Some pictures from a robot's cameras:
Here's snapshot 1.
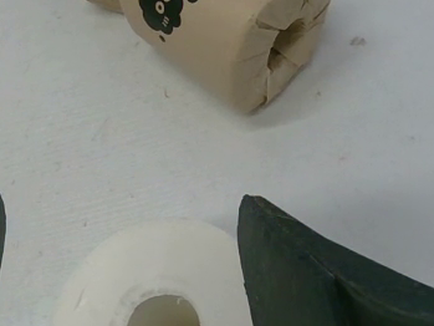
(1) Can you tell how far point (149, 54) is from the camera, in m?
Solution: 0.435 meters
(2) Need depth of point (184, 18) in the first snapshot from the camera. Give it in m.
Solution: 0.337 meters
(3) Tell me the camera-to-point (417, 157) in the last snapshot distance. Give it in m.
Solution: 0.372 meters
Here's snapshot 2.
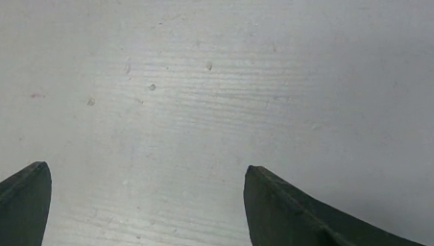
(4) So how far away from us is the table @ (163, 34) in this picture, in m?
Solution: 0.262 meters
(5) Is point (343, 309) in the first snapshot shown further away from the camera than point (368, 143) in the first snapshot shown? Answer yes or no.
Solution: No
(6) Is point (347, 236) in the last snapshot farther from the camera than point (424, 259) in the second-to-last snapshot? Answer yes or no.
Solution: No
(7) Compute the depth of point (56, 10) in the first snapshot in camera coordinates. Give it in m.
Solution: 0.471 meters
